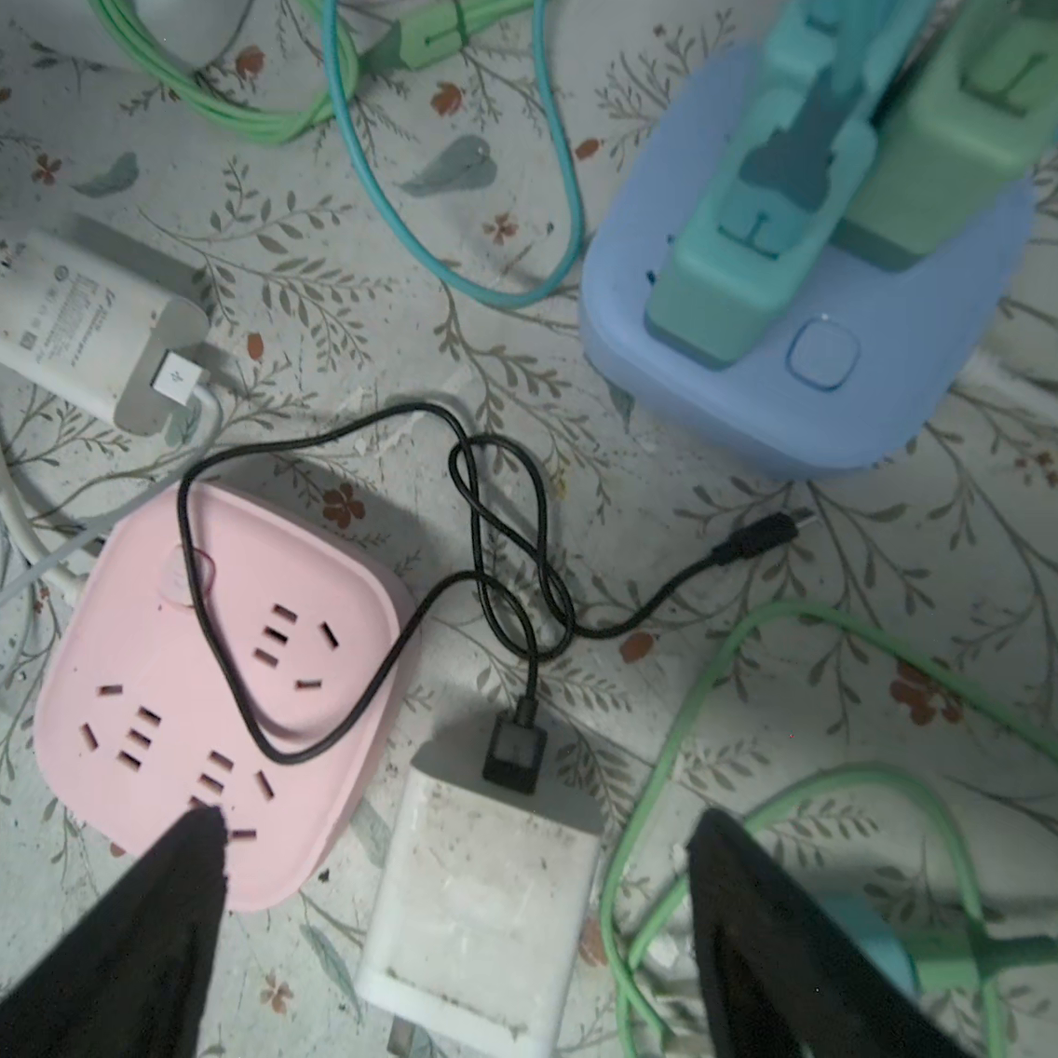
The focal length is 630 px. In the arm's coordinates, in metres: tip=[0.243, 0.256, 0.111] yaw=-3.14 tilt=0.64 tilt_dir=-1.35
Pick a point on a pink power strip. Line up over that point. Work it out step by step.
Pink power strip: at (144, 745)
Where the gripper would land: (500, 724)
Error right in the picture ≈ -0.101 m
Error up in the picture ≈ -0.006 m
Picture right, in the arm's axes = (cos(yaw), sin(yaw)) = (cos(-3.14), sin(-3.14)) = (-1.000, -0.002)
Picture up, in the arm's axes = (-sin(yaw), cos(yaw)) = (0.002, -1.000)
Move = error right × picture right + error up × picture up = -0.101 × (-1.000, -0.002) + (-0.006) × (0.002, -1.000) = (0.101, 0.006) m
Goal = tip + move = (0.243, 0.256) + (0.101, 0.006) = (0.344, 0.262) m
Distance to move = √(0.101² + 0.006²) = 0.101 m
Lined up before the move (within 0.02 m)? 0.101 ≥ 0.02, so no
